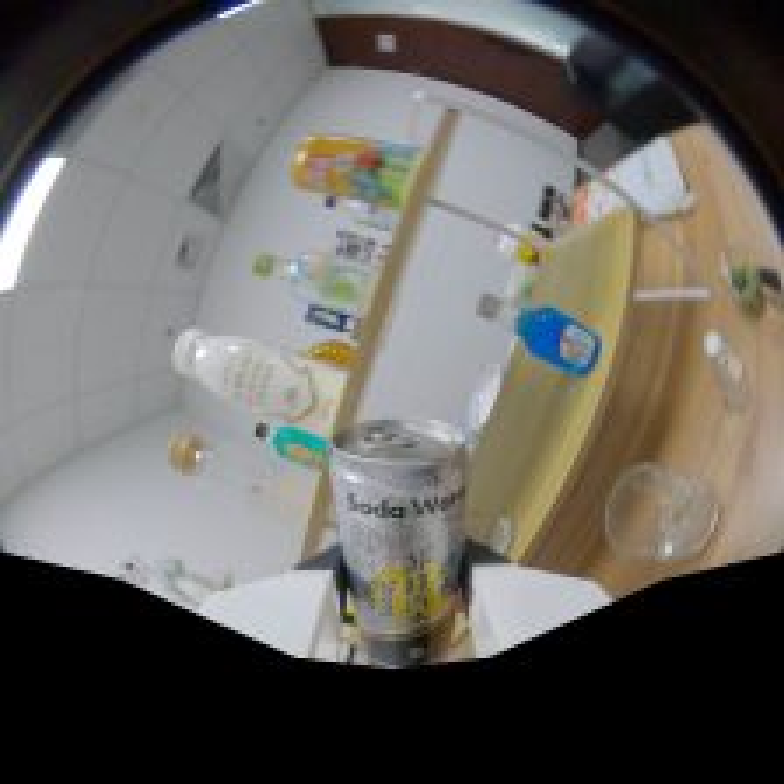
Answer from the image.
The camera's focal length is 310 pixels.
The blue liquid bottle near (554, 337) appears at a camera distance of 0.191 m.
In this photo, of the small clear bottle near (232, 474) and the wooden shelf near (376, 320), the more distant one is the small clear bottle.
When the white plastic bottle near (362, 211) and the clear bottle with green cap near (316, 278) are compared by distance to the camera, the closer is the clear bottle with green cap.
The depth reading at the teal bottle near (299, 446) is 0.326 m.
